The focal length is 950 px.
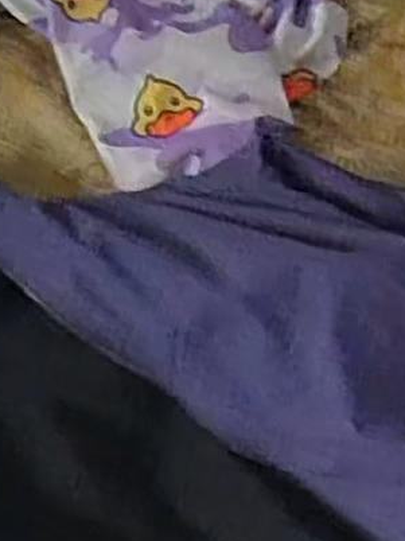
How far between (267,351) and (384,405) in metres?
0.070

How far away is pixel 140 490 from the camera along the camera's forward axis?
549mm

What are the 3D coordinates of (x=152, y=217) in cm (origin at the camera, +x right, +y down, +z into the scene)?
(-3.0, -3.2, 56.3)

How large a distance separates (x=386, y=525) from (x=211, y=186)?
21.9 cm

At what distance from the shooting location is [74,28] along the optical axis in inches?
26.21

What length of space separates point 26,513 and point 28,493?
1.1 cm

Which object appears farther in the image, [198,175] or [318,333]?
[198,175]

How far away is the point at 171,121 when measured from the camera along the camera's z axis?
0.640 metres

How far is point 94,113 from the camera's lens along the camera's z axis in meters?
0.658

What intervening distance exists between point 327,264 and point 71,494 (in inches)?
7.60

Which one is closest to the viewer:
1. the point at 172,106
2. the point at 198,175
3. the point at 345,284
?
the point at 345,284

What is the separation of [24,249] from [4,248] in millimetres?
13

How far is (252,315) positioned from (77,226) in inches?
4.41

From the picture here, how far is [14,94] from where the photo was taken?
2.212 ft

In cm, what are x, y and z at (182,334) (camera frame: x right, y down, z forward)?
(-1.2, 3.6, 54.1)

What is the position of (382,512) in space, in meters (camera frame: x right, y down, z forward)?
(0.099, 0.133, 0.543)

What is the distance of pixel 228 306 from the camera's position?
533mm

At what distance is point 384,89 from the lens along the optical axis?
2.267 feet

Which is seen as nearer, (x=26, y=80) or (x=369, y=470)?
(x=369, y=470)

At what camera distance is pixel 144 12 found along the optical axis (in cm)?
66.8

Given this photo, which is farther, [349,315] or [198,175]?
[198,175]

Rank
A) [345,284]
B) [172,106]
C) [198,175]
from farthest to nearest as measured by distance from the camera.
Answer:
[172,106], [198,175], [345,284]

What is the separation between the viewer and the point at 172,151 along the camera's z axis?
0.624 meters
